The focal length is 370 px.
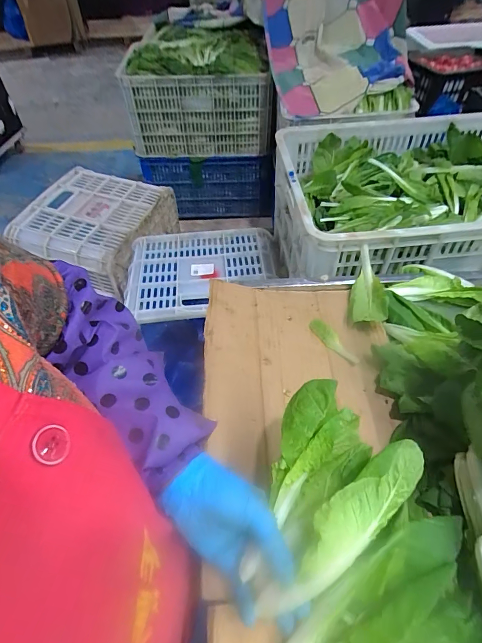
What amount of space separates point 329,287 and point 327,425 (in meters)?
0.341

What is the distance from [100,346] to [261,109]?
131.0 centimetres

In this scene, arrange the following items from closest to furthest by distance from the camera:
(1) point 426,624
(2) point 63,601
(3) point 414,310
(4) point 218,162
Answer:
1. (2) point 63,601
2. (1) point 426,624
3. (3) point 414,310
4. (4) point 218,162

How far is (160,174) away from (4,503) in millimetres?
1594

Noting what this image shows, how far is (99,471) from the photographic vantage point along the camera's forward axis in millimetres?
209

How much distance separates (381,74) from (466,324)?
105.5cm

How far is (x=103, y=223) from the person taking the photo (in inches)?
41.17

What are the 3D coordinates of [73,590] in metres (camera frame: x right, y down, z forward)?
(-0.079, 0.126, 0.175)

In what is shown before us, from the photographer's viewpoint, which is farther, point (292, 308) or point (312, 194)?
point (312, 194)

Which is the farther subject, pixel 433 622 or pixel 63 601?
pixel 433 622

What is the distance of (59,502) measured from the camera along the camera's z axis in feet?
0.600

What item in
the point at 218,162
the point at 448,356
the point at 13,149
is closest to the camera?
the point at 448,356

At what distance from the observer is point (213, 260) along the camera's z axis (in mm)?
979

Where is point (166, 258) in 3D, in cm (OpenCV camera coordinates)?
(-19.3, -16.3, 97.0)

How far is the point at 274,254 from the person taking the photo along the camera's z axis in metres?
1.068

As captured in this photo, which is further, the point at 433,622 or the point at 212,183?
the point at 212,183

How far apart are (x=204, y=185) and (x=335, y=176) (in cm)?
91.3

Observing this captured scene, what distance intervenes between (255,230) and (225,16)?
961 millimetres

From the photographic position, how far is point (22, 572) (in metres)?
0.160

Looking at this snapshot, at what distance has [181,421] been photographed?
1.061 ft

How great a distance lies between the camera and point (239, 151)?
4.955ft

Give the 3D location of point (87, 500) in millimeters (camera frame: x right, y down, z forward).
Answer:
(-81, 94, 196)

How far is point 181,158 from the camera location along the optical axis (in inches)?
59.30
